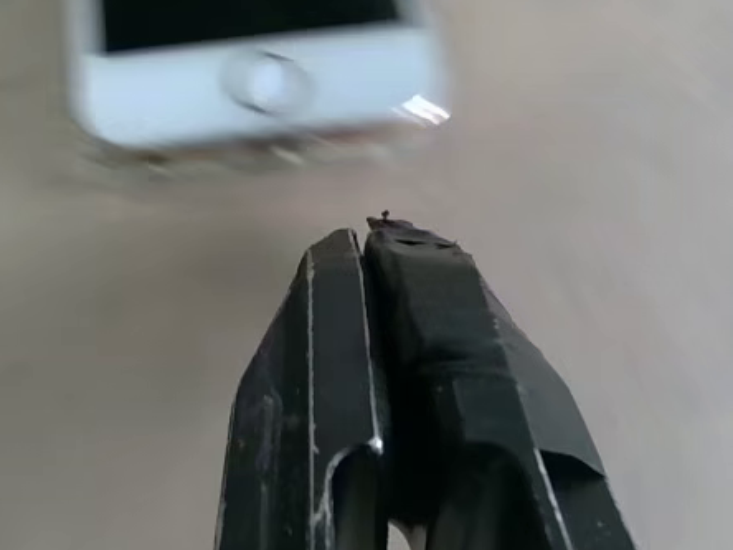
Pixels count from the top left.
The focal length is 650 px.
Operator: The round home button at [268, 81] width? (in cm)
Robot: Looks like 1.3 cm.
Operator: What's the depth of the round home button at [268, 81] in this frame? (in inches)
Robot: 4.1 in from the camera.
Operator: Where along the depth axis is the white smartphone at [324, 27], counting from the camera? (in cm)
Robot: Somewhere near 11.0 cm.
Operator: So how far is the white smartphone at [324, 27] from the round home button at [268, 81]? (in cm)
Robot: About 1.4 cm, straight-line.
